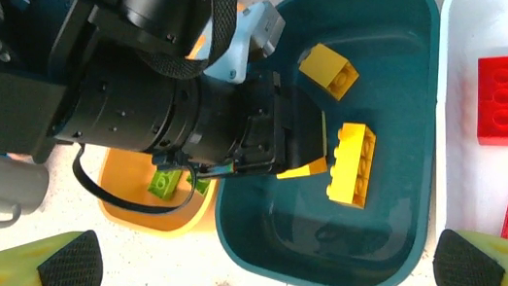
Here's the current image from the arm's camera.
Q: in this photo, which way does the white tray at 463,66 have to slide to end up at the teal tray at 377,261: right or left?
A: left
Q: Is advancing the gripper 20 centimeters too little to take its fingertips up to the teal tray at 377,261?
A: no
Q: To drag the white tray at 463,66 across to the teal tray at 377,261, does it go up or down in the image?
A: down
